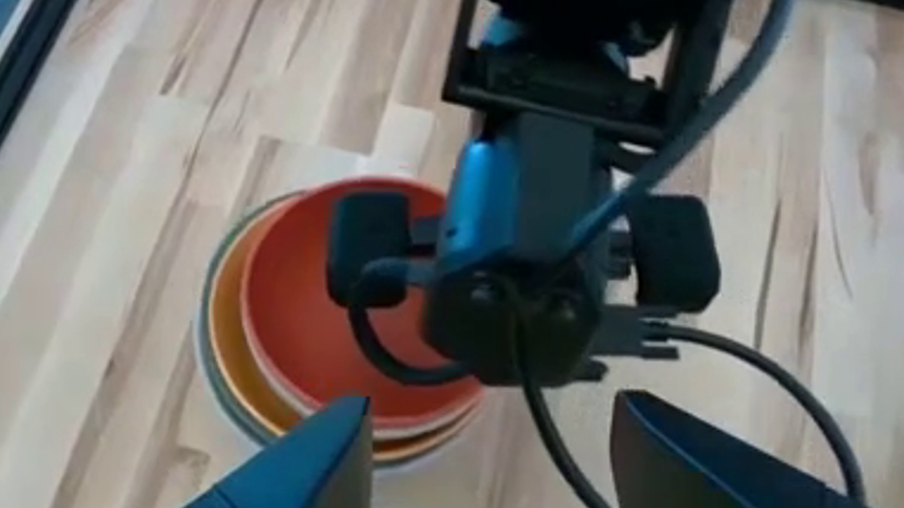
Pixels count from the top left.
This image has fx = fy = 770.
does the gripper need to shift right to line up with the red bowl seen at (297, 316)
No.
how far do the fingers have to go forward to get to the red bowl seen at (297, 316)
28.8cm.
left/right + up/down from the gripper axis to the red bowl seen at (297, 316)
Left: 6.9cm, then down: 9.4cm.
